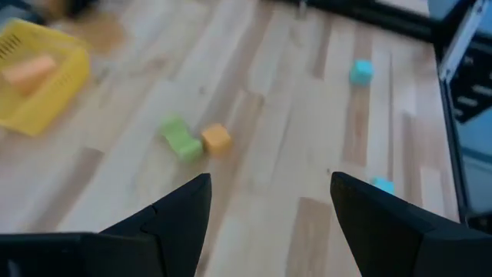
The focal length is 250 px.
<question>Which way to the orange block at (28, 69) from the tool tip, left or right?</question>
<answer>left</answer>
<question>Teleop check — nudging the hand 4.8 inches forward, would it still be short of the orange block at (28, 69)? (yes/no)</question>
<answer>yes</answer>
